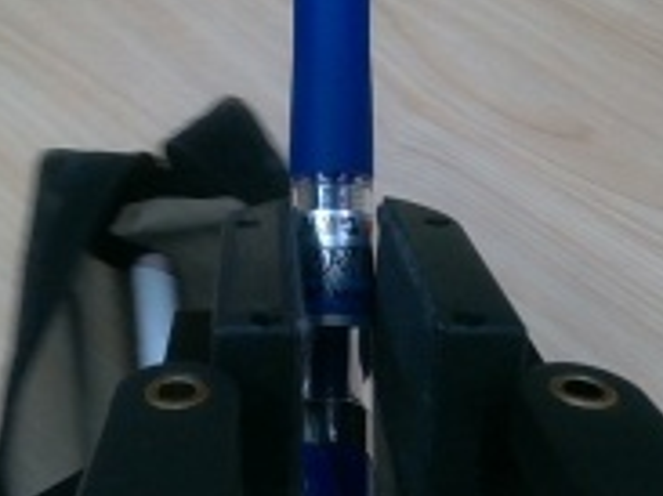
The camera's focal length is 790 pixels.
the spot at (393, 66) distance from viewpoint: 11.8 in.
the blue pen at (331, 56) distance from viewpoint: 4.3 in.
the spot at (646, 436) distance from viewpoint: 2.7 in.
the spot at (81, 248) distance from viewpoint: 7.3 in.
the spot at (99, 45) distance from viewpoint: 12.1 in.
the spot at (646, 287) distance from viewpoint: 10.3 in.
